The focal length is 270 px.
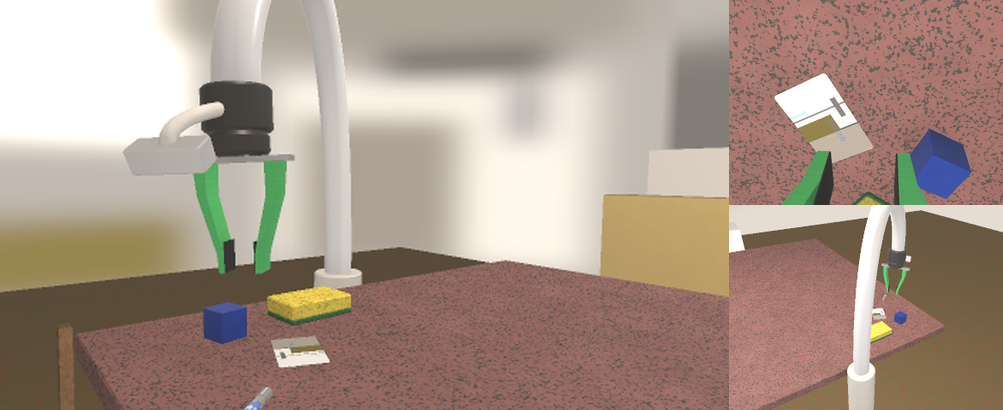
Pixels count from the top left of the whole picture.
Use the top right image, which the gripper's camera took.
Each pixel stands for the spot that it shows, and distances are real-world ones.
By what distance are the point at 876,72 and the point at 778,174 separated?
156 mm

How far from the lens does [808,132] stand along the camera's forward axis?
25.5cm

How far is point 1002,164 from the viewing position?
0.814ft

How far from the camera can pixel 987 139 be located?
0.236 m

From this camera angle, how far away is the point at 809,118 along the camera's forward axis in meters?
0.247

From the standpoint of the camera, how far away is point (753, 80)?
0.770ft

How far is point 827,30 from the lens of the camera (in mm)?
206

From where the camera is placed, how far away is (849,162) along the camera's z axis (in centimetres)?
26.9

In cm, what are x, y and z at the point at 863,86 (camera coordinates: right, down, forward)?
(-0.2, -1.3, 22.5)

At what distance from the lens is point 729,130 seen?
0.265 m

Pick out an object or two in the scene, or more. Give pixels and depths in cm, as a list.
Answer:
- card (824, 118): 24.5 cm
- cube (940, 164): 21.0 cm

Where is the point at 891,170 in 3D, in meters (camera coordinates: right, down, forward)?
(0.026, 0.069, 0.268)
